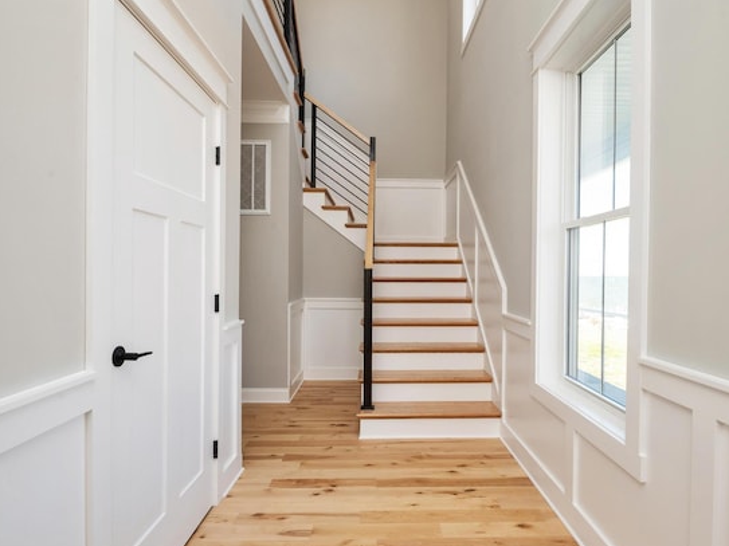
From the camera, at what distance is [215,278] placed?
2.29 meters

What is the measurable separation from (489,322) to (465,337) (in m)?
0.41

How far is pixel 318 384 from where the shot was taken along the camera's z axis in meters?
4.56

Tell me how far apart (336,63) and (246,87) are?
262cm

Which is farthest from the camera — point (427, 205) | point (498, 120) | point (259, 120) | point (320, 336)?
point (427, 205)

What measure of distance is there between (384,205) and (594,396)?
416cm

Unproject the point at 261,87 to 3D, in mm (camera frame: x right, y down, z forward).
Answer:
(-795, -1436, 3600)

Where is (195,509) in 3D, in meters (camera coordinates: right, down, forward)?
(-0.74, 1.04, 2.04)

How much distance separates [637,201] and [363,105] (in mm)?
4886

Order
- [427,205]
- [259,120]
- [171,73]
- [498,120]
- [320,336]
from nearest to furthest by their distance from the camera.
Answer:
[171,73] < [498,120] < [259,120] < [320,336] < [427,205]

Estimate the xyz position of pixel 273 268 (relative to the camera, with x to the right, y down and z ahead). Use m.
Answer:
(-0.78, -0.03, 4.00)

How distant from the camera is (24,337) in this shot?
1.08 m

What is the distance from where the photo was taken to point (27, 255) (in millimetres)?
1081

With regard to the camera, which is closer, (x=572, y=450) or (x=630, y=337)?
(x=630, y=337)

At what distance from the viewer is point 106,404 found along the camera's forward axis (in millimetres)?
1373

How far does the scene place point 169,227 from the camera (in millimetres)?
1815

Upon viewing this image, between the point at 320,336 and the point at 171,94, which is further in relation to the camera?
the point at 320,336

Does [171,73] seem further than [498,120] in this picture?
No

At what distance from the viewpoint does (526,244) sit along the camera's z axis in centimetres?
261

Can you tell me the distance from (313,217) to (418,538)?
337cm

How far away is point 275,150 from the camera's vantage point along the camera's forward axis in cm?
402

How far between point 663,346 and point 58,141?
178cm

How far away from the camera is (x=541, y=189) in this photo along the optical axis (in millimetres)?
2386
